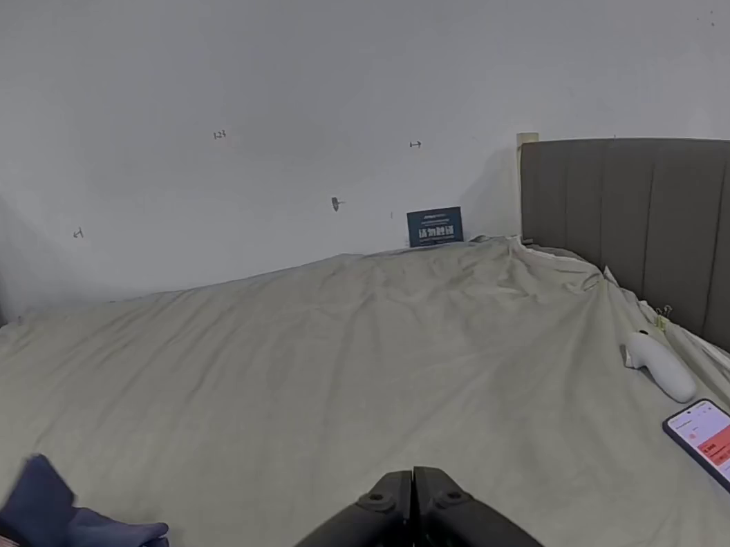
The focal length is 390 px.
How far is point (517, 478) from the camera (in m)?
0.351
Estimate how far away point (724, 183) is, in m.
0.392
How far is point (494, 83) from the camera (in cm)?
112.5
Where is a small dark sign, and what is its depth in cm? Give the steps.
Pixel: (431, 226)
Edges: (408, 230), (461, 224)
Span in pixels = √((461 − 408)² + (230 − 224)²) = 53 px
True span ≈ 17.5 cm
Distance = focal length × true span ÷ span in pixels = 390 × 17.5 ÷ 53 = 128.8 cm
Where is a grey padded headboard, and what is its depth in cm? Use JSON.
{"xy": [643, 208], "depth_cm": 58.1}
